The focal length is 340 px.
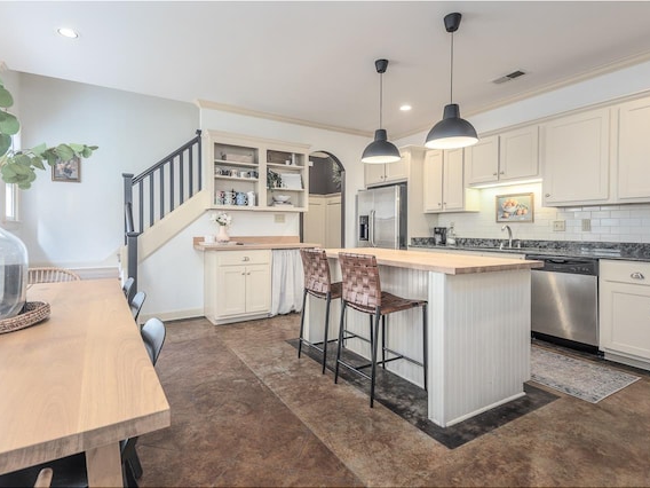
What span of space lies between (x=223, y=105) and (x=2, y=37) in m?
2.14

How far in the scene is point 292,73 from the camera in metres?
3.59

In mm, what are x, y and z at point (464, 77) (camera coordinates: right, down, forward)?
(1472, -1767, 3678)

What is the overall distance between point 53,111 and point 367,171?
4498 millimetres

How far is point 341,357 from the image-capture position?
3059 mm

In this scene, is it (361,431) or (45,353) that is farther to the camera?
(361,431)

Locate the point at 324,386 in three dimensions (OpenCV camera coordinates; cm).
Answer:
(-1, 105, 254)

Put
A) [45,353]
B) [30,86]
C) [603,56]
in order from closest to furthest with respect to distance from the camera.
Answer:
1. [45,353]
2. [603,56]
3. [30,86]

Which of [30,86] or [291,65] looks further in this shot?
[30,86]

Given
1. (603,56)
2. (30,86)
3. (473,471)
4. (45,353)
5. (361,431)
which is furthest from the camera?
(30,86)

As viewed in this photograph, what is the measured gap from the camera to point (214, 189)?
14.7ft

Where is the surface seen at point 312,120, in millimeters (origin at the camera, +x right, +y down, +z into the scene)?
(-185, -1855, 5177)

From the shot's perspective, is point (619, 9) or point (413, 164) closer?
point (619, 9)

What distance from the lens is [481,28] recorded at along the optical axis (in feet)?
9.13

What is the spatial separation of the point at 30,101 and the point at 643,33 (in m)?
6.47

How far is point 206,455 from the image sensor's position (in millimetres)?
1781

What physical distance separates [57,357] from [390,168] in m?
4.94

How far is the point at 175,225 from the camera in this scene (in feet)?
14.0

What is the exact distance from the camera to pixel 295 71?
354 centimetres

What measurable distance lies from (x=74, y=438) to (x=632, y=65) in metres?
4.75

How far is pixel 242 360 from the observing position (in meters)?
3.03

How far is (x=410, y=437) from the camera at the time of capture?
1.94m

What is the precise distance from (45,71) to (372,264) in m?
3.99
